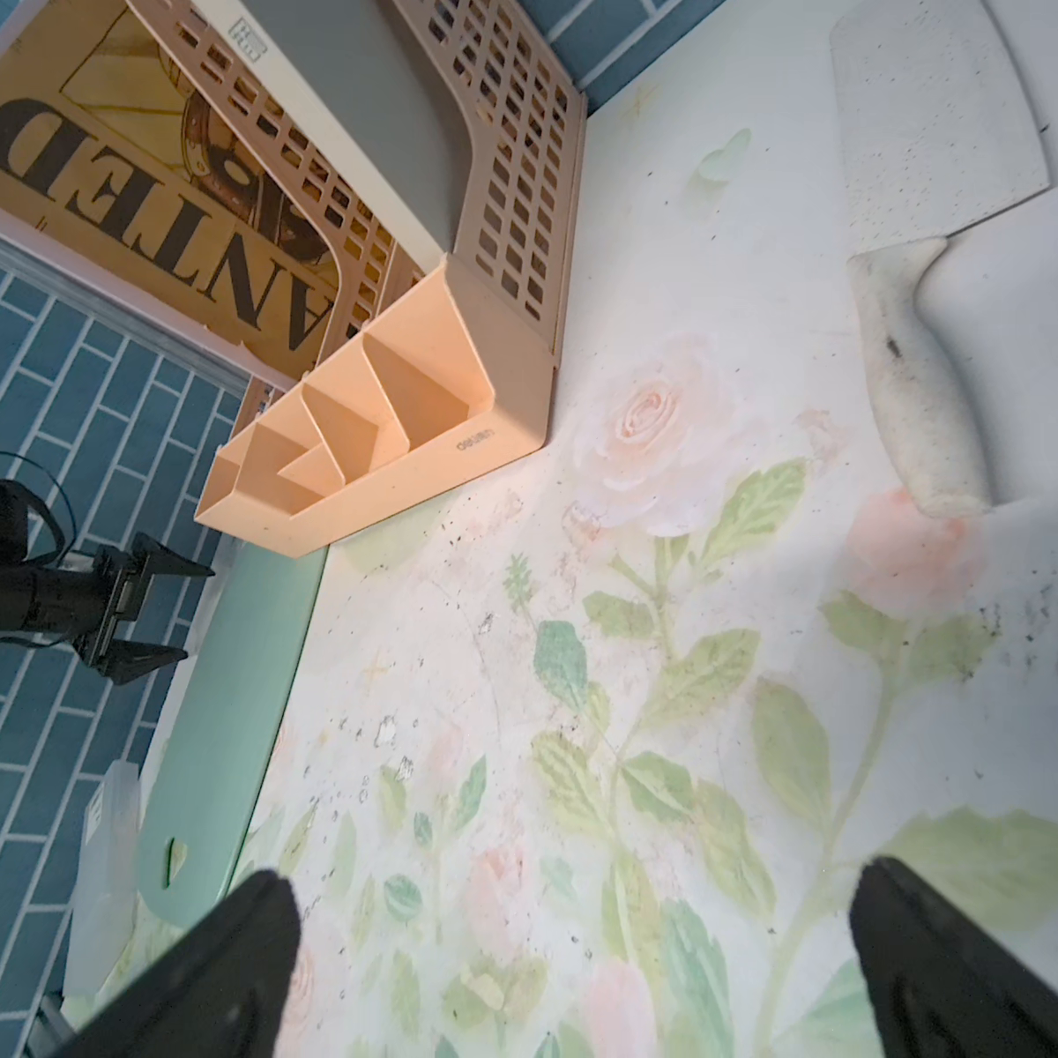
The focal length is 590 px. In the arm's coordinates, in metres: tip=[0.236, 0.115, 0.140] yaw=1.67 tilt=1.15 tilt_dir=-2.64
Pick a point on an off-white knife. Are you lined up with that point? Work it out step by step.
Off-white knife: pixel (935, 115)
Spot straight below the gripper: (849, 900)
Gap right in the image ≈ 0.105 m
Gap up in the image ≈ 0.280 m
Image right, in the arm's axes = (cos(yaw), sin(yaw)) = (cos(1.67), sin(1.67)) = (-0.099, 0.995)
Image up, in the arm's axes = (-sin(yaw), cos(yaw)) = (-0.995, -0.099)
Move = gap right × image right + gap up × image up = 0.105 × (-0.099, 0.995) + 0.280 × (-0.995, -0.099) = (-0.289, 0.077) m
Target = tip + move = (0.236, 0.115) + (-0.289, 0.077) = (-0.053, 0.192) m
Length of the move = √((-0.289)² + 0.077²) = 0.299 m
Lined up (within 0.02 m)? 0.299 ≥ 0.02, so no
